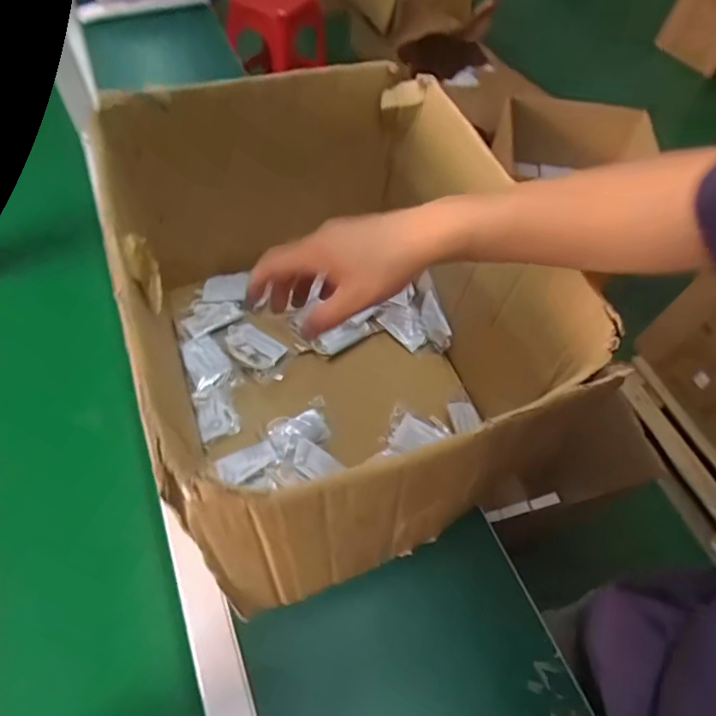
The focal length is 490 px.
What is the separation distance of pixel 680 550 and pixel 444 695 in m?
1.091

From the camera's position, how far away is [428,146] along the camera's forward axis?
0.553m

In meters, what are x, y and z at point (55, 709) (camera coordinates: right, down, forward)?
(-0.295, 0.342, 0.473)

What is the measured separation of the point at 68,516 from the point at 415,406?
44.3cm

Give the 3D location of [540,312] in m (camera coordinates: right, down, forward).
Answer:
(0.172, -0.043, 0.456)

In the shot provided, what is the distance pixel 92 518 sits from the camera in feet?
1.897

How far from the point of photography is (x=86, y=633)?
520 millimetres

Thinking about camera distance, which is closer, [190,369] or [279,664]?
[279,664]

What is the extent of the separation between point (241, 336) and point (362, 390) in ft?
0.586

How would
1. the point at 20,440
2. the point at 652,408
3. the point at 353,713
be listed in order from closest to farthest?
the point at 353,713
the point at 20,440
the point at 652,408

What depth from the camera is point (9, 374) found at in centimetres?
59.9

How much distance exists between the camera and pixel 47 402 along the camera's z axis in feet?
1.991

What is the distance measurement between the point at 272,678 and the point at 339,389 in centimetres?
32.8

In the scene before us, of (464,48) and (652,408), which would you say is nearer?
(652,408)

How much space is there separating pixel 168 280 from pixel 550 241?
0.544 metres

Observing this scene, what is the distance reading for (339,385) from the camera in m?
0.648

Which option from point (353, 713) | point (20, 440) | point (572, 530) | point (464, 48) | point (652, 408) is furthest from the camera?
point (464, 48)

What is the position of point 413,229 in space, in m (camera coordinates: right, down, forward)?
(0.037, -0.086, 0.324)

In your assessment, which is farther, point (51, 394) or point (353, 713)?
point (51, 394)

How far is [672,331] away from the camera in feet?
4.722

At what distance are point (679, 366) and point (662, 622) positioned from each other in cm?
130.5

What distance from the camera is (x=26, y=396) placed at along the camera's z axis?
0.600 meters

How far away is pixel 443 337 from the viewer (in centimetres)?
64.4
